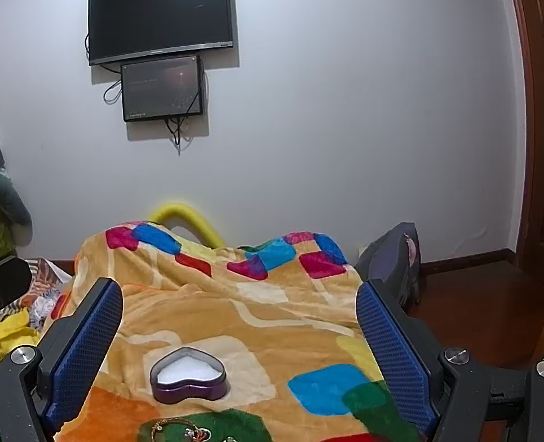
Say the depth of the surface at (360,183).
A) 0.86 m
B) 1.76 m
B
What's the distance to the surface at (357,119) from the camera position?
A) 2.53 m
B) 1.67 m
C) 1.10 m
B
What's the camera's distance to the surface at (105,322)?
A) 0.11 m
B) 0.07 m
A
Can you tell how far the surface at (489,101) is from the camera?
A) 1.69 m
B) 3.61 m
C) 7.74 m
A
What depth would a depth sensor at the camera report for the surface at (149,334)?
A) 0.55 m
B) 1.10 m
A
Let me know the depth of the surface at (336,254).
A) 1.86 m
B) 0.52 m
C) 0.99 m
C
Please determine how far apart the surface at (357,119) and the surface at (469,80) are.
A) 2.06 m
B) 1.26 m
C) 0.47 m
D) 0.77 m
D
